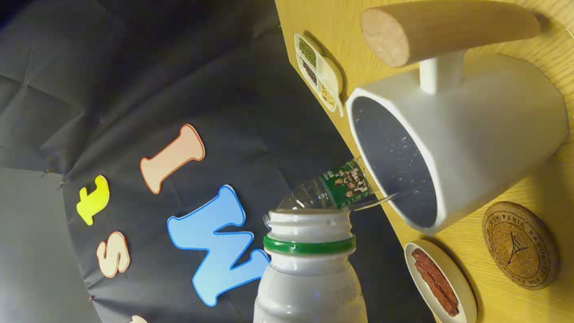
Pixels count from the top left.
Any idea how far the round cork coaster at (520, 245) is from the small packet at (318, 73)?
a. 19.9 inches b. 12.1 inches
a. 19.9 inches
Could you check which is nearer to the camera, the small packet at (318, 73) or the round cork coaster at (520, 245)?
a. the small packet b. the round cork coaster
b. the round cork coaster
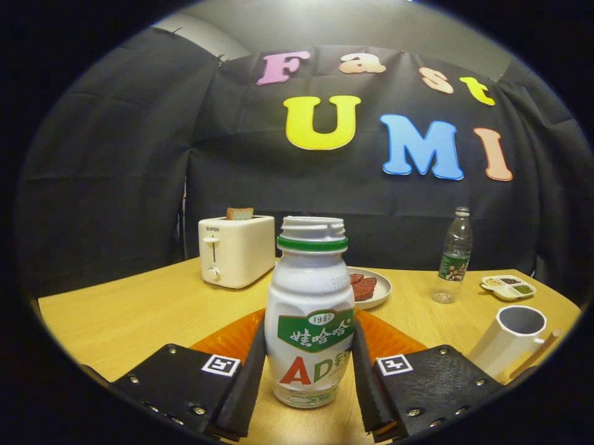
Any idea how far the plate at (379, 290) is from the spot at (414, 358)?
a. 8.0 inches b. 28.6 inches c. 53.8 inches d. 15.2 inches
d. 15.2 inches
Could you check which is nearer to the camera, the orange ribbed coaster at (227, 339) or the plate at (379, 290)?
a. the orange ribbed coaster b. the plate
a. the orange ribbed coaster
